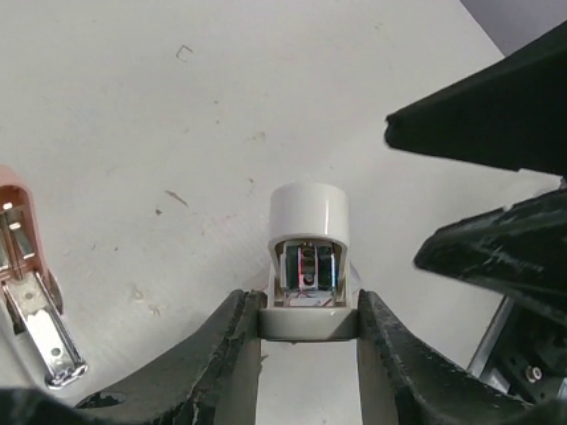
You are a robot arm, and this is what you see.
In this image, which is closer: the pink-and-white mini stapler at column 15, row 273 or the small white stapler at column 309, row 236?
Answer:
The small white stapler
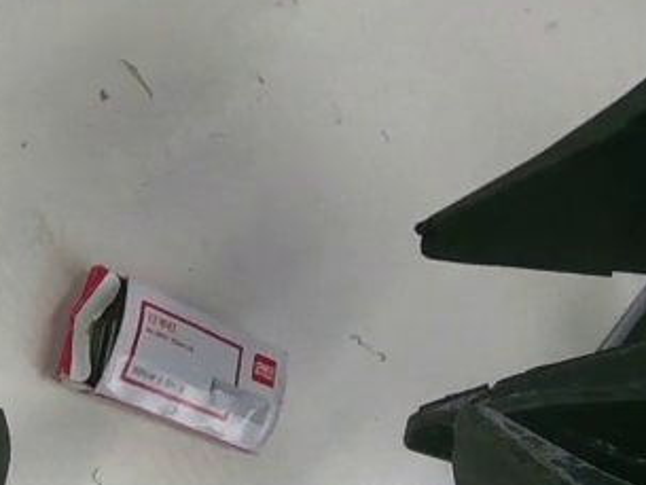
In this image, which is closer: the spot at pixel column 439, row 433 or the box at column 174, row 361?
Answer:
The spot at pixel column 439, row 433
